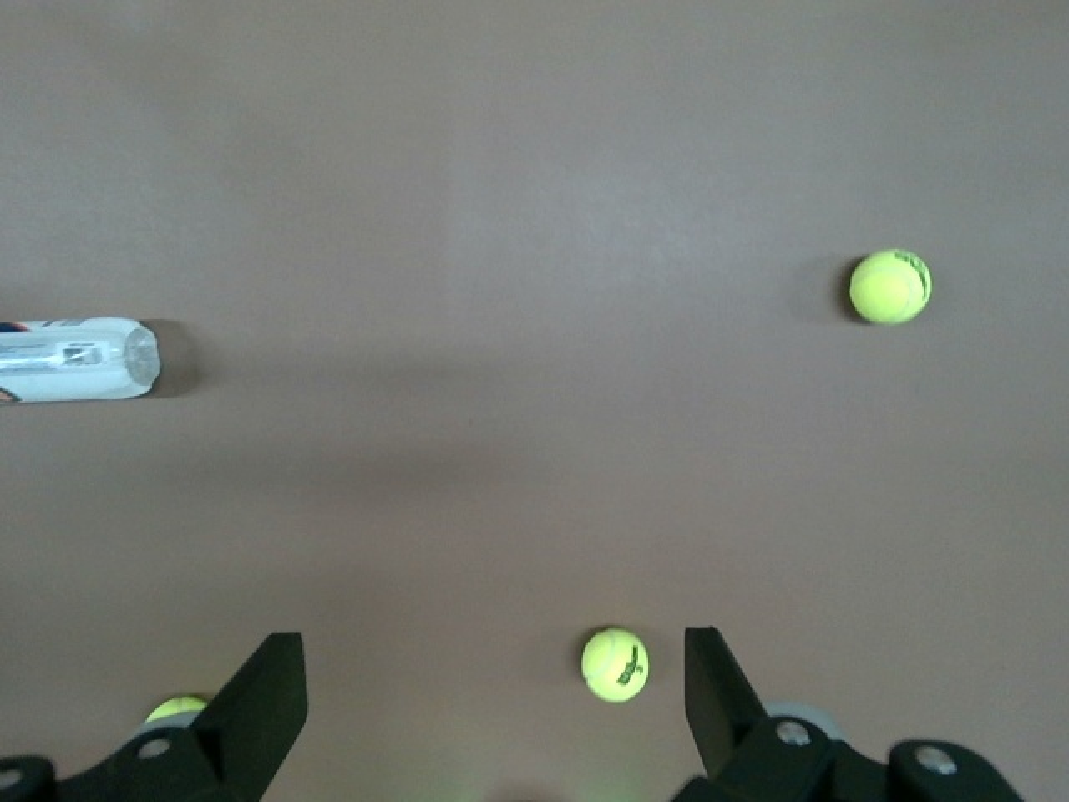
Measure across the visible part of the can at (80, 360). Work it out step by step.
Physical size: about 7.1 cm
Endpoints: (79, 320), (81, 400)
Apparent size = sqrt((81 - 79)^2 + (400 - 320)^2) = 80 px
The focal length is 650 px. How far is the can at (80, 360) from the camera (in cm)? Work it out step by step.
Depth = focal length * physical size / apparent size = 650 * 7.1 / 80 = 57.7 cm
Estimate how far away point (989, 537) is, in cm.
67.8
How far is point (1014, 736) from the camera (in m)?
0.72
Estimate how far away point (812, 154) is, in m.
0.60
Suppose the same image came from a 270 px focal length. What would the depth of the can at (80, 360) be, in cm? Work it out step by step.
Depth = focal length * physical size / apparent size = 270 * 7.1 / 80 = 24.0 cm
